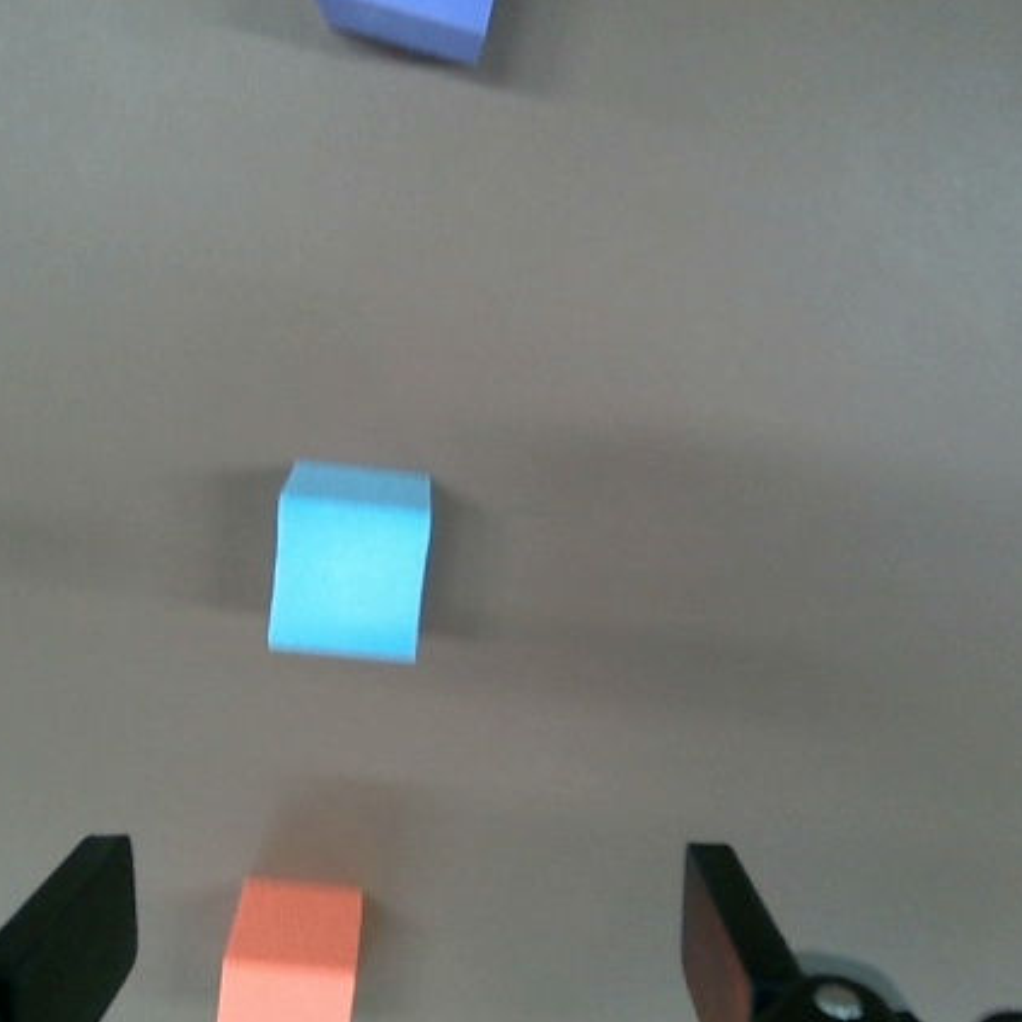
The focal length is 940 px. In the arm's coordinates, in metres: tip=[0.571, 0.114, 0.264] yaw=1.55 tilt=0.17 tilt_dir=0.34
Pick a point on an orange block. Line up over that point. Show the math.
Orange block: pixel (293, 948)
Where the gripper would land: (412, 531)
Error right in the image ≈ -0.062 m
Error up in the image ≈ -0.206 m
Image right, in the arm's axes = (cos(yaw), sin(yaw)) = (cos(1.55), sin(1.55)) = (0.021, 1.000)
Image up, in the arm's axes = (-sin(yaw), cos(yaw)) = (-1.000, 0.021)
Move = error right · image right + error up · image up = -0.062 · (0.021, 1.000) + (-0.206) · (-1.000, 0.021) = (0.205, -0.066) m
Target = tip + move = (0.571, 0.114) + (0.205, -0.066) = (0.776, 0.048) m
Length of the move = √(0.205² + (-0.066)²) = 0.215 m
Already lined up (within 0.02 m)? 0.215 ≥ 0.02, so no
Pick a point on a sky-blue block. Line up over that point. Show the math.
Sky-blue block: pixel (353, 525)
Where the gripper would land: (412, 531)
Error right in the image ≈ -0.022 m
Error up in the image ≈ 0.004 m
Image right, in the arm's axes = (cos(yaw), sin(yaw)) = (cos(1.55), sin(1.55)) = (0.021, 1.000)
Image up, in the arm's axes = (-sin(yaw), cos(yaw)) = (-1.000, 0.021)
Move = error right · image right + error up · image up = -0.022 · (0.021, 1.000) + 0.004 · (-1.000, 0.021) = (-0.004, -0.022) m
Target = tip + move = (0.571, 0.114) + (-0.004, -0.022) = (0.567, 0.092) m
Length of the move = √((-0.004)² + (-0.022)²) = 0.022 m
Already lined up (within 0.02 m)? 0.022 ≥ 0.02, so no
